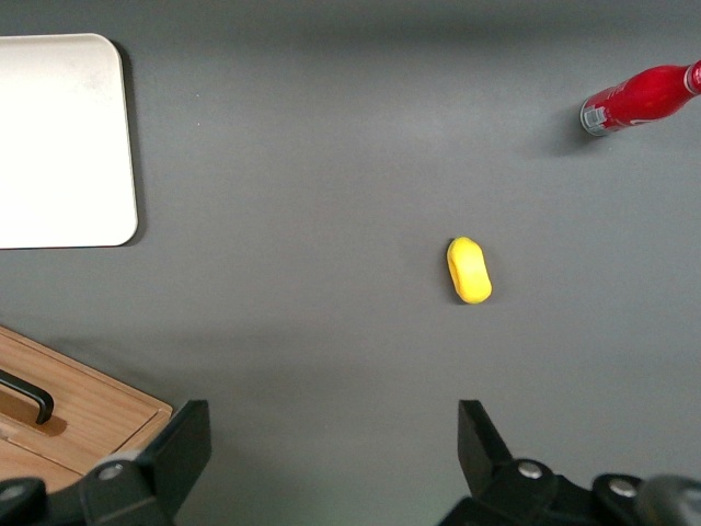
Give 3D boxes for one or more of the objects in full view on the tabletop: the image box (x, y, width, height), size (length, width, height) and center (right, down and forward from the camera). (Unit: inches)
1. yellow object: [447, 237, 45, 67], [3.1, 1.7, 2.2], [5.7, 0.3, 20.7] in

